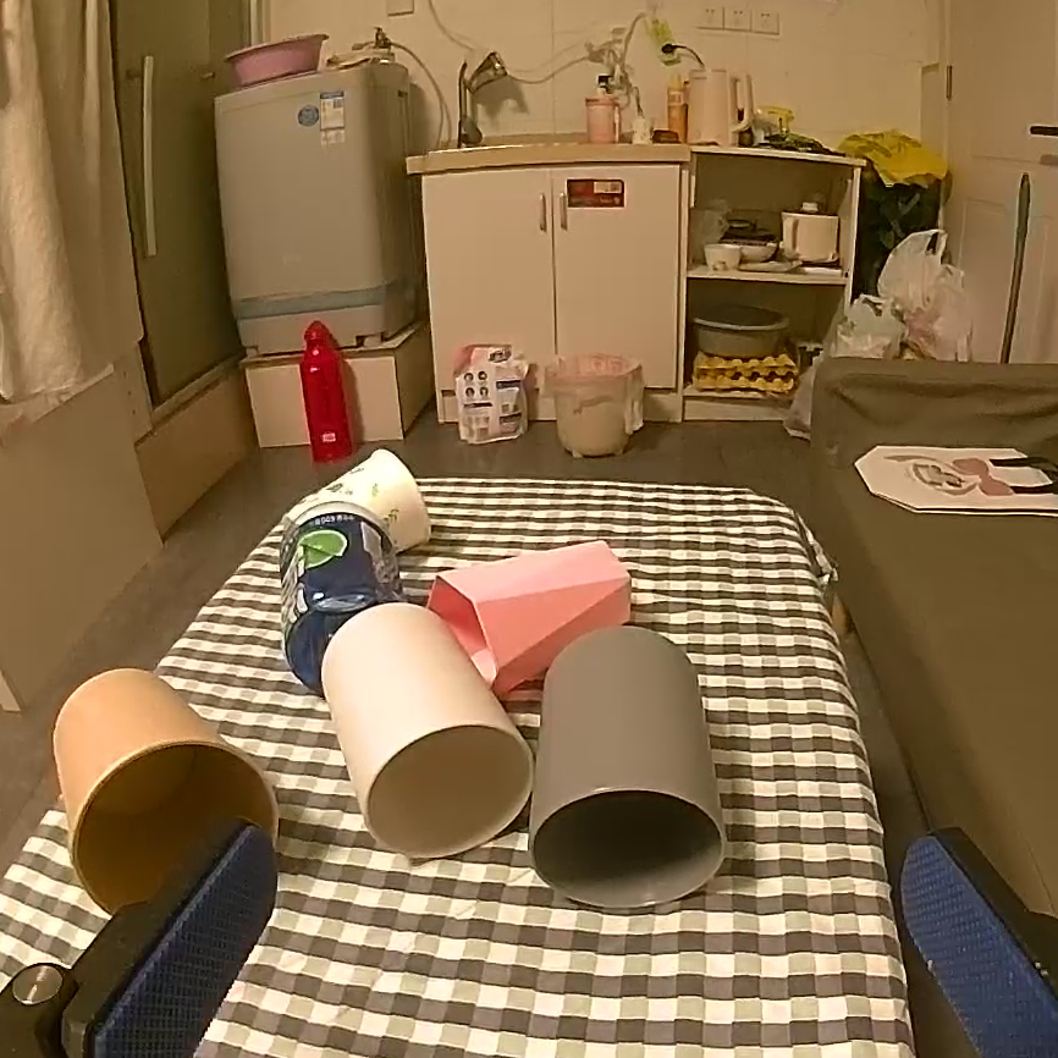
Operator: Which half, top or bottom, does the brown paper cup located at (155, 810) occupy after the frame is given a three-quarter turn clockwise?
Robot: Bottom.
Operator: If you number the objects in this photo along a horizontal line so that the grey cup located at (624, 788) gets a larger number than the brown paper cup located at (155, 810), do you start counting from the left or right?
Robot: Left.
